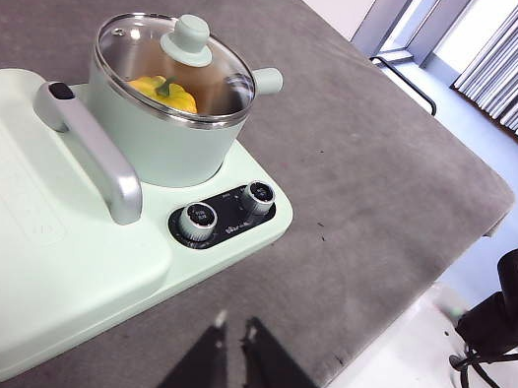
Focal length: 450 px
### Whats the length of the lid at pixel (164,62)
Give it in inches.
Approximately 6.0 in.

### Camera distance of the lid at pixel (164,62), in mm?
That's 411 mm.

